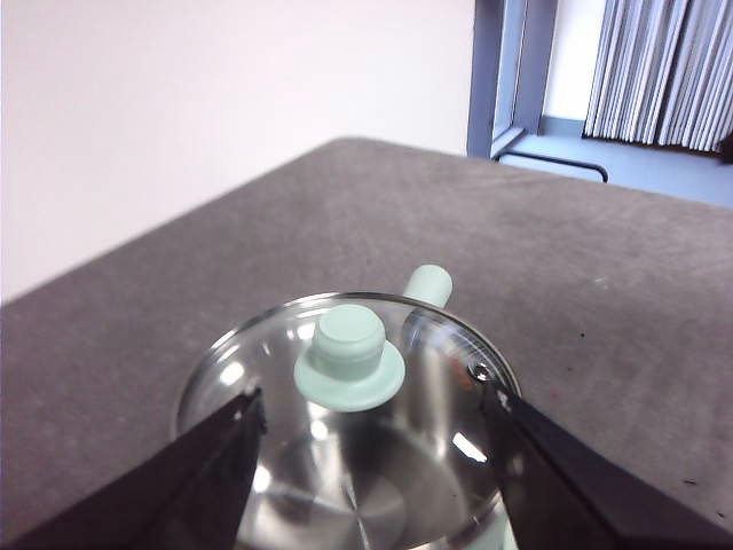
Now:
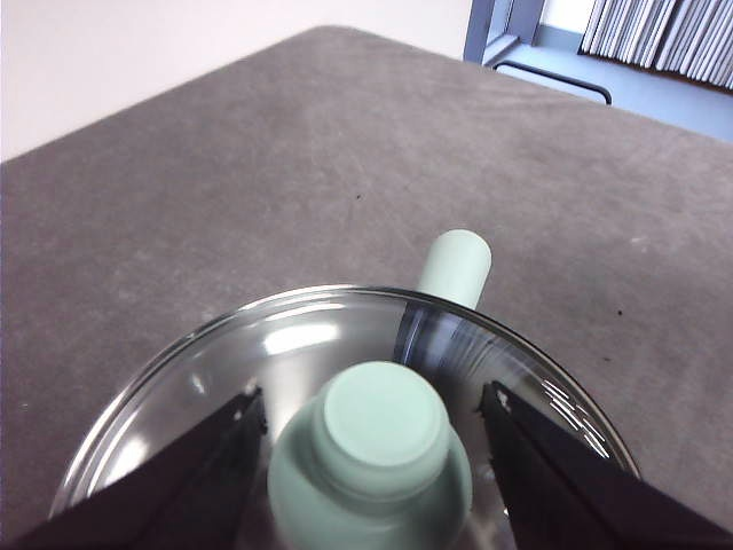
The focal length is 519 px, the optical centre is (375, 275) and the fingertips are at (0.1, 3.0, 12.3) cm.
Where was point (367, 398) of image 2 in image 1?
[341, 318]
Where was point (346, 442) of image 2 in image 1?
[329, 333]
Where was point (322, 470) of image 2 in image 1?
[319, 351]
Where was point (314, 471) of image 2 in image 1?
[316, 358]
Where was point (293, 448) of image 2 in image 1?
[307, 357]
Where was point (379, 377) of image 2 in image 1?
[349, 311]
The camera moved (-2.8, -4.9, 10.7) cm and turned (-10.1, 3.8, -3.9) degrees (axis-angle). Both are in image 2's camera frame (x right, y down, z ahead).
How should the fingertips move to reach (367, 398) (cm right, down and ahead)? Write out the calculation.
Same point in image 1: (341, 318)
Lens distortion: small
Without the rotation = (341, 318) rotated by (10.1, -3.8, 3.9) degrees = (306, 223)
Shift in y = 223 - 398 = -175 px
Pixels from centre = 223 - 275 = -52 px
Depth = (focal length × move down - pixels from centre × move ahead) / shift = (519 × (-4.9) - (-52) × 10.7) / (-175) = (-2543.1 - (-556.4)) / (-175) = -1986.7 / (-175) = 11.4 cm
Right of the camera = (x - centre x) × depth / focal length = (367 - 375) × 11.4 / 519 = -0.2 cm
Down from the camera = (y - centre y) × depth / focal length = (398 - 275) × 11.4 / 519 = 2.7 cm
Offset = (right, down, depth) - fingertips = (-0.2, 2.7, 11.4) - (0.1, 3.0, 12.3) = (-0.3, -0.3, -0.9) cm
Would the fingertips close on that exact spot? yes
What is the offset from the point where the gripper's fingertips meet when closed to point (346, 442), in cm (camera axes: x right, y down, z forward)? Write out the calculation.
Same point in image 1: (329, 333)
Lens distortion: small
Without the rotation = (329, 333) rotated by (10.1, -3.8, 3.9) degrees = (293, 237)
Shift in y = 237 - 442 = -205 px
Pixels from centre = 237 - 275 = -38 px
Depth = (focal length × move down - pixels from centre × move ahead) / shift = (519 × (-4.9) - (-38) × 10.7) / (-205) = (-2543.1 - (-406.6)) / (-205) = -2136.5 / (-205) = 10.4 cm
Right of the camera = (x - centre x) × depth / focal length = (346 - 375) × 10.4 / 519 = -0.6 cm
Down from the camera = (y - centre y) × depth / focal length = (442 - 275) × 10.4 / 519 = 3.3 cm
Offset = (right, down, depth) - fingertips = (-0.6, 3.3, 10.4) - (0.1, 3.0, 12.3) = (-0.7, 0.3, -1.9) cm
Would the fingertips close on that exact spot? yes
